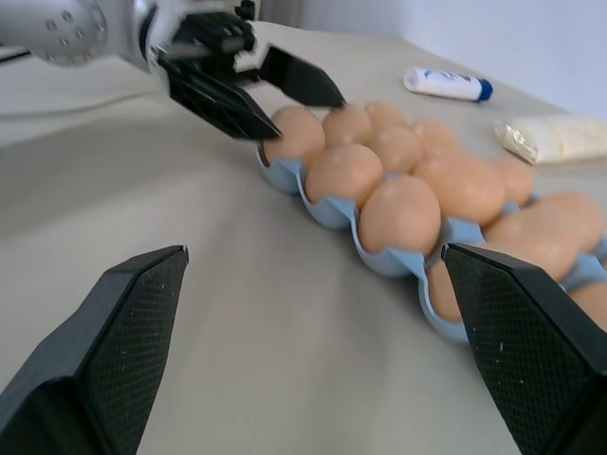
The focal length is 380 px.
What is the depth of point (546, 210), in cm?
20.5
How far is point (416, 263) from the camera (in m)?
0.180
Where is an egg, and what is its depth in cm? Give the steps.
Pixel: (401, 212)
Endpoints: (361, 213), (440, 216)
Size in the image = sqrt((440 - 361)**2 + (216 - 213)**2) = 79 px
Physical size ~ 4.2 cm
Depth = focal length * physical size / size in the image = 380 * 4.2 / 79 = 20.2 cm
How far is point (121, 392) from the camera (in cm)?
6.4
